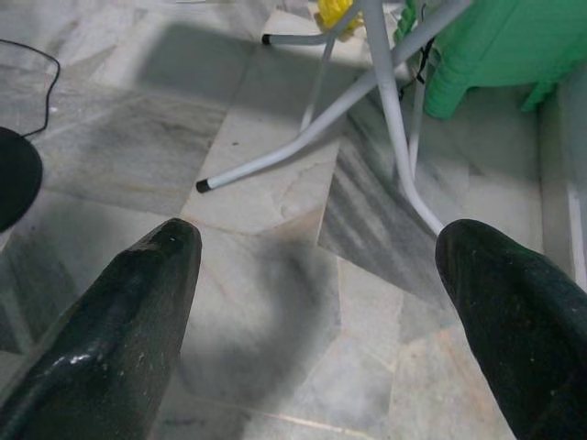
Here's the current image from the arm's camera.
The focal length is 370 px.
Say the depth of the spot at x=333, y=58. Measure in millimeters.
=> 1015
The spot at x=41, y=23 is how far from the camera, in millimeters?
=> 1001
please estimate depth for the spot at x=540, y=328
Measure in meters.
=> 0.062
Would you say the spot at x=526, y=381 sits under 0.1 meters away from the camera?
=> yes
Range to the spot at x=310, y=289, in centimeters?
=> 73.8
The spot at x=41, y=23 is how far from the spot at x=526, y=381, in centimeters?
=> 128.4
